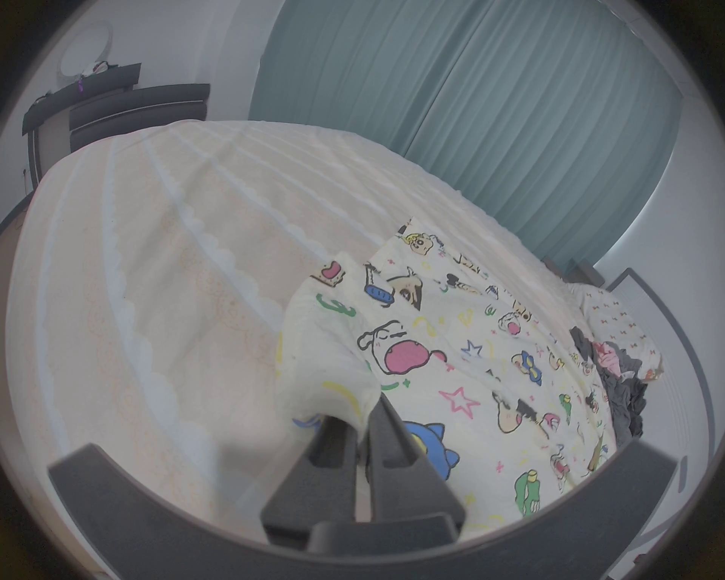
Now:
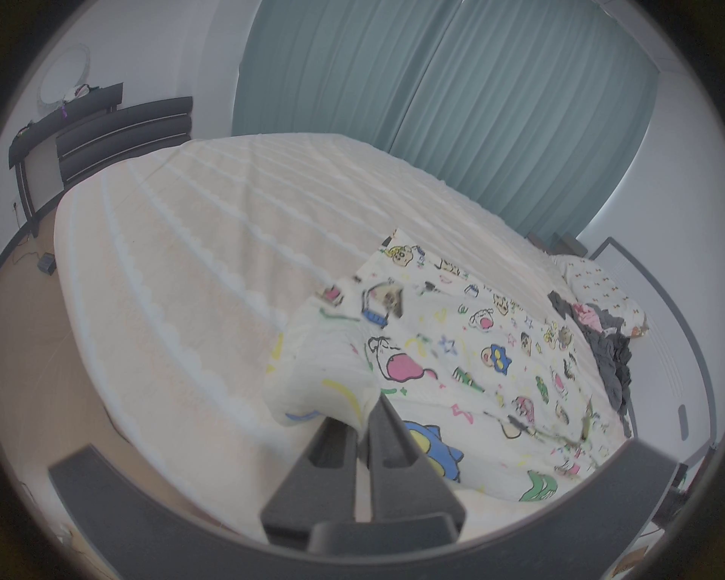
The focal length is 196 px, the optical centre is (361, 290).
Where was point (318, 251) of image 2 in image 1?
[258, 246]
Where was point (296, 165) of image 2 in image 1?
[286, 148]
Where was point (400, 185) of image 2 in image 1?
[409, 185]
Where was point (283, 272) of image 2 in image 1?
[185, 275]
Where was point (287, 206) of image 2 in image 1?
[246, 186]
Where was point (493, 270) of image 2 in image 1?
[516, 298]
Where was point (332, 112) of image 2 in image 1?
[348, 111]
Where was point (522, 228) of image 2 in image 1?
[538, 251]
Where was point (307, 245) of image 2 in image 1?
[245, 236]
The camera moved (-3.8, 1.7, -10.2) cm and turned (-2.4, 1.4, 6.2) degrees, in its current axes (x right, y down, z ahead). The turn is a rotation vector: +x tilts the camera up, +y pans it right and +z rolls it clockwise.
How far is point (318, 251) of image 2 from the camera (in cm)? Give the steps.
Same point in image 1: (258, 246)
Lens distortion: too large to triangulate
Estimated depth ≈ 25.0 cm
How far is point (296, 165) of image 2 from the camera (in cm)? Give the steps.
Same point in image 1: (286, 148)
Lens distortion: too large to triangulate
Estimated depth ≈ 44.1 cm
